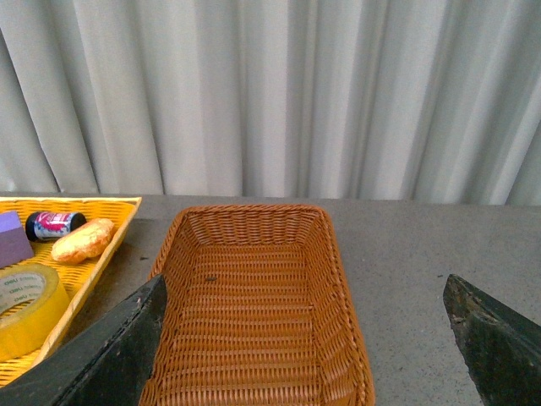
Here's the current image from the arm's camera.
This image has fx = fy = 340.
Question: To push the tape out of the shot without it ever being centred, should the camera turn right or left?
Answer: right

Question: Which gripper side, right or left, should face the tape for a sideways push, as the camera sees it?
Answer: left

